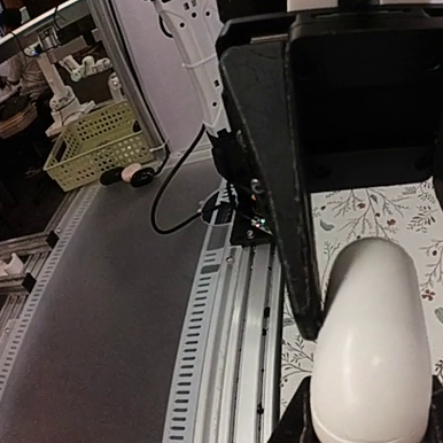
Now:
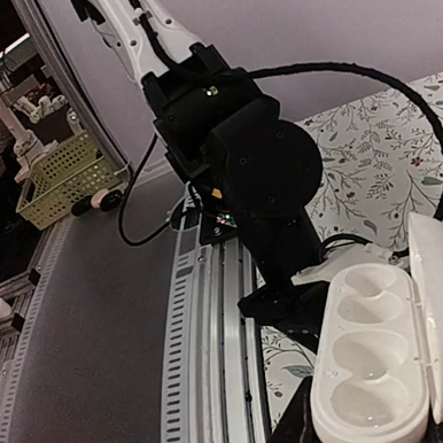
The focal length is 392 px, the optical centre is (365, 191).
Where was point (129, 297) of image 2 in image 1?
[148, 283]
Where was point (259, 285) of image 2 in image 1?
[286, 298]
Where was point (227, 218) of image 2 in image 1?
[262, 223]
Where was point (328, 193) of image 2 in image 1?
[369, 216]
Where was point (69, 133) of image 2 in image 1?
[108, 97]
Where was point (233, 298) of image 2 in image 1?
[258, 306]
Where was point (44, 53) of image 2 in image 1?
[97, 16]
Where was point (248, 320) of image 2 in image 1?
[270, 332]
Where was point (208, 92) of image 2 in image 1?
moved
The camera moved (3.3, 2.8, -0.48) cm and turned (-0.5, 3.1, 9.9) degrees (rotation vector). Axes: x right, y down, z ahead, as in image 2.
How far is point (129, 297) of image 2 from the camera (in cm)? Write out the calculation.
Match in image 1: (148, 283)
Lens distortion: too large to triangulate
Depth by eye ≈ 49.0 cm
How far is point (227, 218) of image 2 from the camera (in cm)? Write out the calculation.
Match in image 1: (262, 223)
Lens distortion: too large to triangulate
Depth by eye ≈ 53.5 cm
